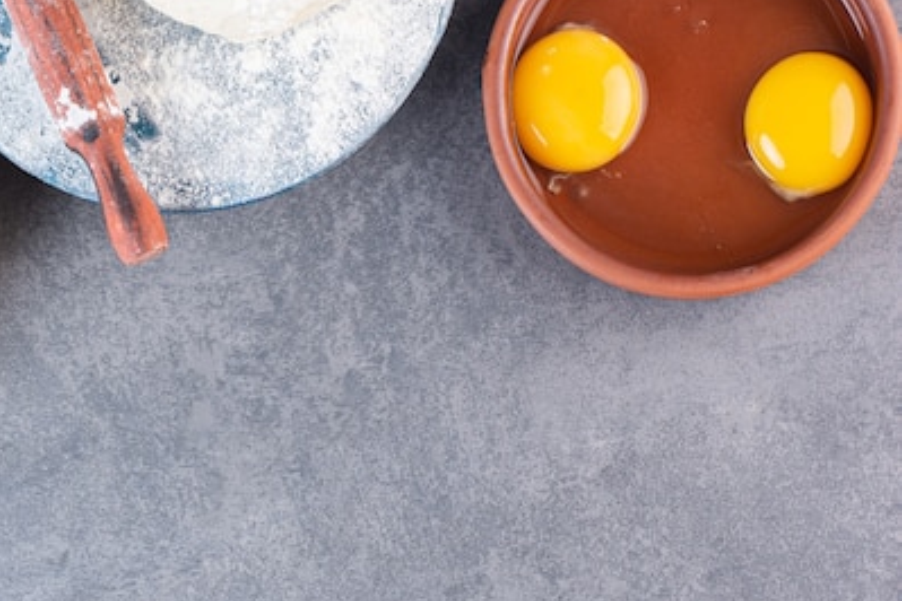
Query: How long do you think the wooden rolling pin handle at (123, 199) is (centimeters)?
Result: 4.6
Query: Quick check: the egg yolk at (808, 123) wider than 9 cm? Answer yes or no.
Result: No
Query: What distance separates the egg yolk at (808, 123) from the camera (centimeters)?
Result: 69.6
